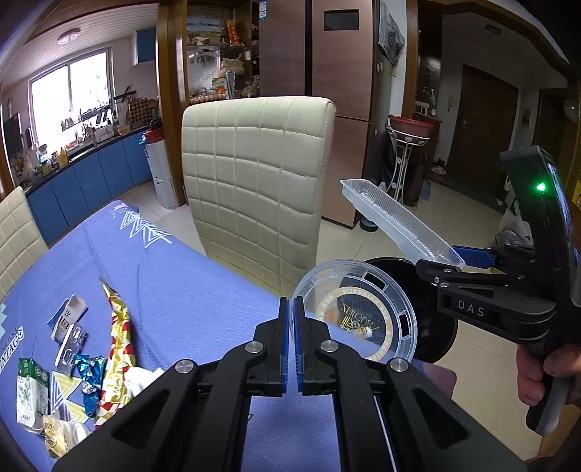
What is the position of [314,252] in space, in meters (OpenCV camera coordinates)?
(0.046, 0.010, 0.428)

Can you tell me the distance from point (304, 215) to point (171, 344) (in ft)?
0.915

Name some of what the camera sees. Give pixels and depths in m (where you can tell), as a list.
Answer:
- blue foil wrapper (90,381)
- blue tablecloth (189,301): 0.244 m
- green-and-white carton (31,396)
- round clear plastic lid (357,320)
- gold-and-red wrapper (120,349): 0.167 m

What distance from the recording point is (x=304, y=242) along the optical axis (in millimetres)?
407

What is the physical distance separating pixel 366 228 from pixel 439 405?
1669 mm

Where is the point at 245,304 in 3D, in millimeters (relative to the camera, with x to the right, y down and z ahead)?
(-51, 65, 246)

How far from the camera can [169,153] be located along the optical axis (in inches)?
63.45

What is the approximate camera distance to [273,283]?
0.552 metres

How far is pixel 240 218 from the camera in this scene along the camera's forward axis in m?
0.490

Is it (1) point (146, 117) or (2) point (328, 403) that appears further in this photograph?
(1) point (146, 117)

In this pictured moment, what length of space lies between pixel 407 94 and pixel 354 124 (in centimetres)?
74.4

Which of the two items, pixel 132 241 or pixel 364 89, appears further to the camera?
pixel 364 89

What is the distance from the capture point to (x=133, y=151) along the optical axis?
218.7 centimetres

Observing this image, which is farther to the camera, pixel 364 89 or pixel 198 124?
pixel 364 89

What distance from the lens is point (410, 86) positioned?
4.059 ft

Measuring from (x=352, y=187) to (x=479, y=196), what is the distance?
3.427m

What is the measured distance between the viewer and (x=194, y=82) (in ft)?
4.729

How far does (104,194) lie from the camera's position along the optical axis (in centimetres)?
207.4
